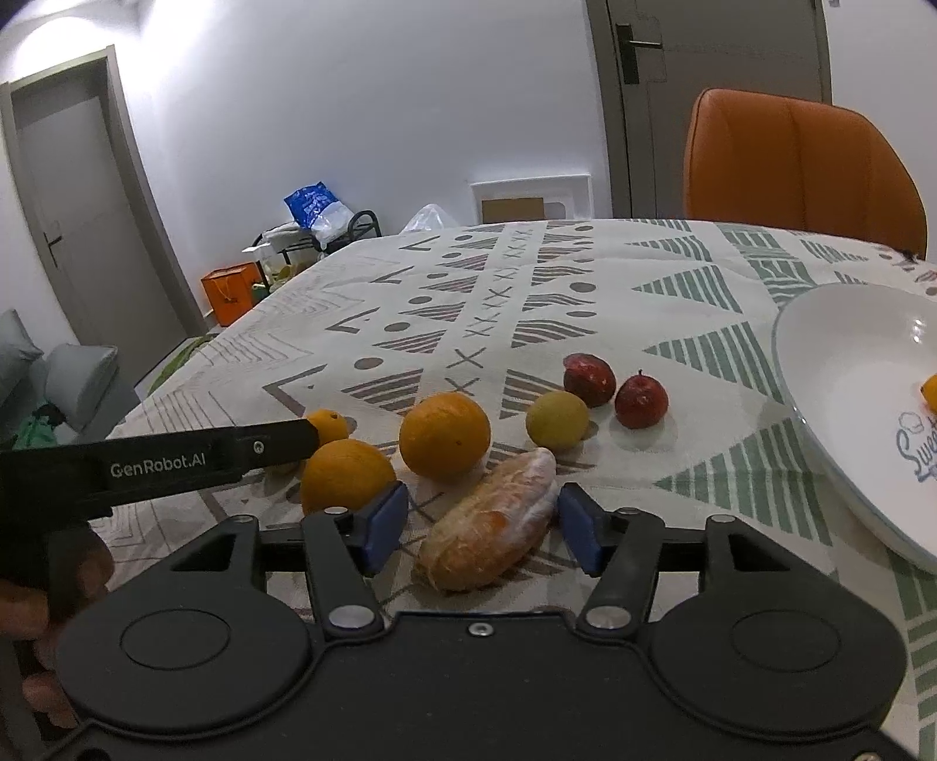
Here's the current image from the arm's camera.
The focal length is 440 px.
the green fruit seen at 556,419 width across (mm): 28
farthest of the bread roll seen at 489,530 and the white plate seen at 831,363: white plate
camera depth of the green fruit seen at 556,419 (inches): 7.3
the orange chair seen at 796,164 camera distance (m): 0.499
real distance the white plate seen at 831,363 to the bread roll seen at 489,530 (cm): 19.6
